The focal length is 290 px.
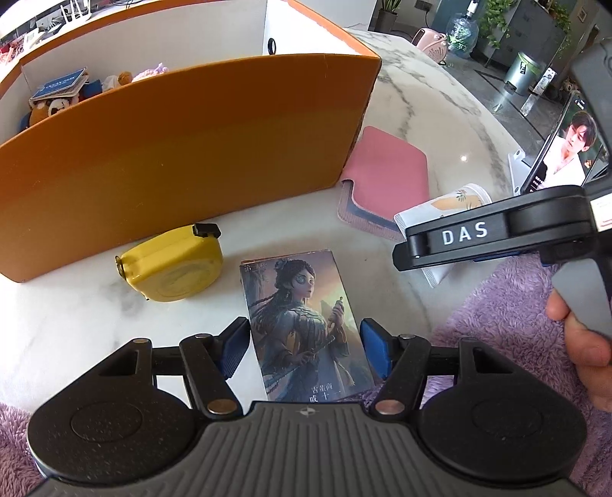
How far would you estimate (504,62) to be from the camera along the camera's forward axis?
1758mm

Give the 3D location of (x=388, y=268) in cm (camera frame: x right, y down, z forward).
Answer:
(5.9, 0.9, 20.2)

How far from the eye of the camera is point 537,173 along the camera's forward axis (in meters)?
0.230

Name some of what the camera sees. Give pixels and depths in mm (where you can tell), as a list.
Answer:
- picture card box (306, 325): 143 mm
- orange box (183, 161): 140 mm
- fuzzy purple mat (508, 306)
- yellow tape measure (174, 268): 133 mm

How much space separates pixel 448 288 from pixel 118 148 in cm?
23.6

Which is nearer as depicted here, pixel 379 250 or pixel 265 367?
pixel 265 367

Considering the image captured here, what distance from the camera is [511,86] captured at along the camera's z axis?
1.707 metres

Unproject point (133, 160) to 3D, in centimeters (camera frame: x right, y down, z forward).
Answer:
(-9.0, -4.9, 12.2)

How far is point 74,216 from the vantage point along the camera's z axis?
0.129 meters

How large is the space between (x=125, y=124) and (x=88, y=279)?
12.1 cm

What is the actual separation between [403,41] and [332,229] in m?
0.568

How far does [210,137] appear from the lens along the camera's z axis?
13.4cm

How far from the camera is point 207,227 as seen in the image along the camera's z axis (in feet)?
0.452

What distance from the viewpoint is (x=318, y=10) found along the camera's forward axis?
4.031 ft

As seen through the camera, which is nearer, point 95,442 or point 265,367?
point 95,442

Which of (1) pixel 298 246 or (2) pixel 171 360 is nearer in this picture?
(2) pixel 171 360

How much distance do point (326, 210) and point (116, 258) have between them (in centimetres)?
15.0

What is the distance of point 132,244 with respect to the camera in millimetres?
178
